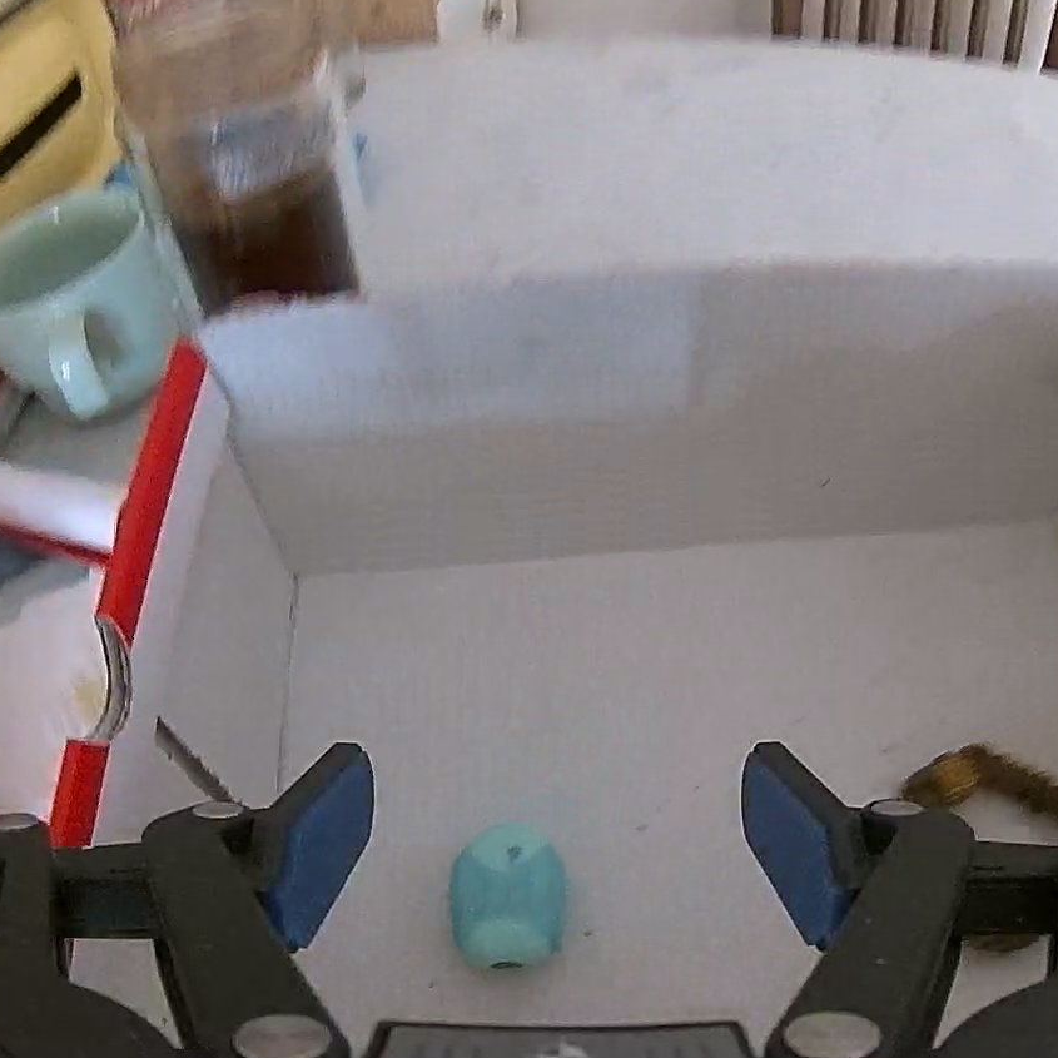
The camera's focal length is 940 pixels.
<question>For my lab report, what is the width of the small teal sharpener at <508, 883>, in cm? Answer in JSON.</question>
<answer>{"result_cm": 3.0}</answer>
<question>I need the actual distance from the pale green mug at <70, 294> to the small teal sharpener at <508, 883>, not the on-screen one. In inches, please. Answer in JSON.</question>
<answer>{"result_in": 10.3}</answer>
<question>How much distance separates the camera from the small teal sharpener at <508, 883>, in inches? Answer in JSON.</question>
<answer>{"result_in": 9.0}</answer>
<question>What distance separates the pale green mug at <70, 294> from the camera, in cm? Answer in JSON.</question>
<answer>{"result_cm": 31.2}</answer>
